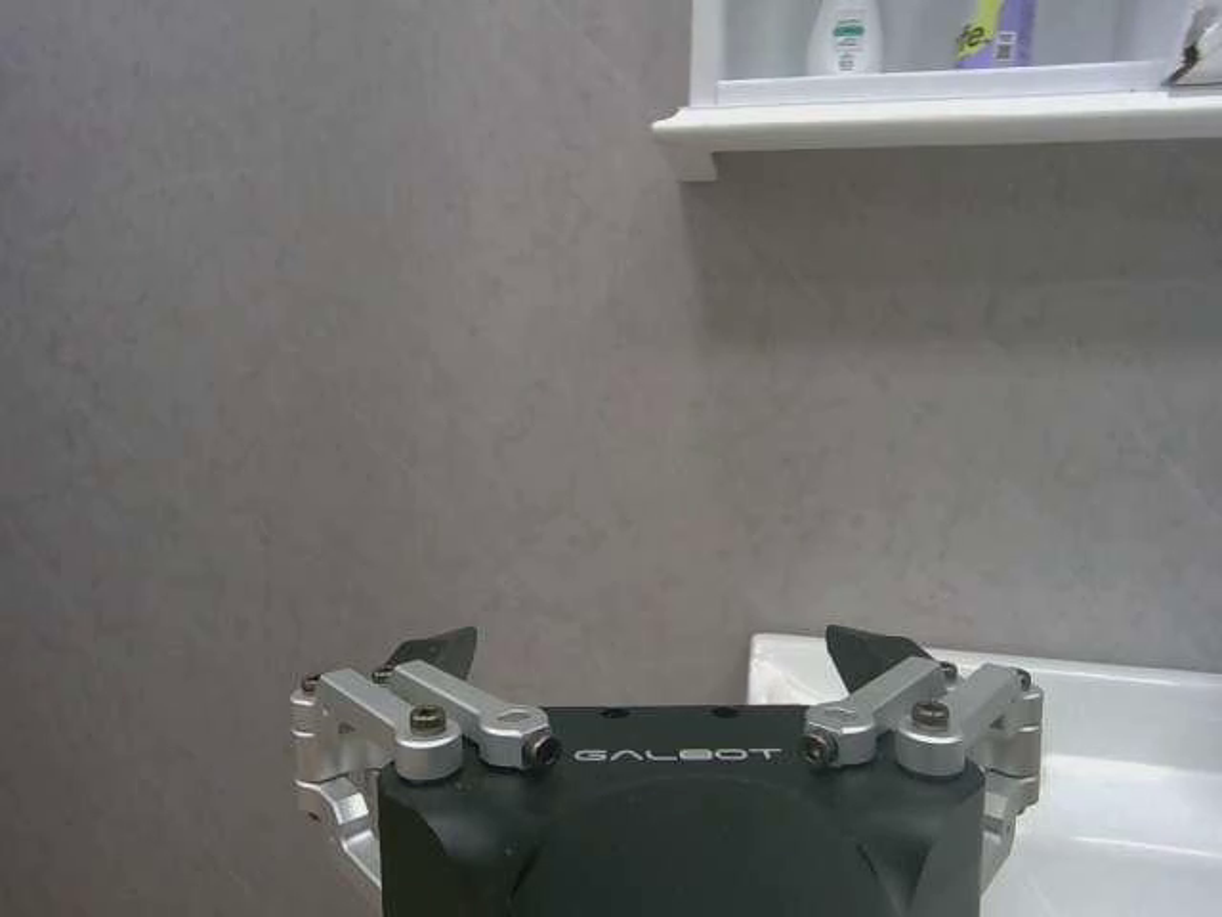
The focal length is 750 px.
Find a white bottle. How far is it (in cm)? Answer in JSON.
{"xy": [846, 39], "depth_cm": 47.5}
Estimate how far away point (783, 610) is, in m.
0.62
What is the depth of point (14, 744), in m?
0.81
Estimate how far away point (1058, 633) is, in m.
0.57
